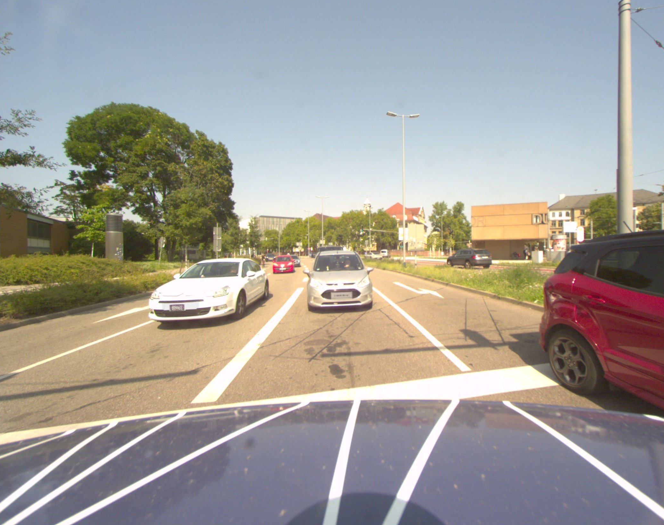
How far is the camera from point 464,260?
22.6 metres

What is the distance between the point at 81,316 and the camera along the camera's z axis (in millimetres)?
9387

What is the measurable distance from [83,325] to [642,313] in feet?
35.7

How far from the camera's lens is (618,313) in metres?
2.27

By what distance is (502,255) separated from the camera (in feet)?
131

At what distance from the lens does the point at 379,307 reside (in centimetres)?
843

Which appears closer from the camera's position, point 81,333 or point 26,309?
point 81,333

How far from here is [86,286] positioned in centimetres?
1091

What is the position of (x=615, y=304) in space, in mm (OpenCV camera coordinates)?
(2424, 361, 2273)

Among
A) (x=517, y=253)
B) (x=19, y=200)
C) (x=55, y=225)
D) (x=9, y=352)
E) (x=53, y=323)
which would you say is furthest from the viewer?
(x=517, y=253)

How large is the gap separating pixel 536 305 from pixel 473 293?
6.55 meters

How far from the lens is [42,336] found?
7.24m

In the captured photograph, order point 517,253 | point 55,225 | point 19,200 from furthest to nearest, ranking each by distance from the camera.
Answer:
1. point 517,253
2. point 55,225
3. point 19,200

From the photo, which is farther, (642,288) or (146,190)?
(146,190)

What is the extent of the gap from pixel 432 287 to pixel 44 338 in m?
11.6

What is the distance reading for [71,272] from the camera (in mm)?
17459

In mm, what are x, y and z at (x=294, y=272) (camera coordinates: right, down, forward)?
(-2980, 827, 24998)

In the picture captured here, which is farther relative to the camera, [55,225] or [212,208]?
[212,208]

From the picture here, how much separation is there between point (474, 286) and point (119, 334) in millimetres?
10356

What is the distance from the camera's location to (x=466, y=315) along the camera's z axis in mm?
6891

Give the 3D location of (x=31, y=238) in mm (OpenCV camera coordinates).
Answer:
(-25348, -2144, 27219)

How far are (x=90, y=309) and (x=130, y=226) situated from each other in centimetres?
4457

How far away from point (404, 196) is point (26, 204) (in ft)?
64.5
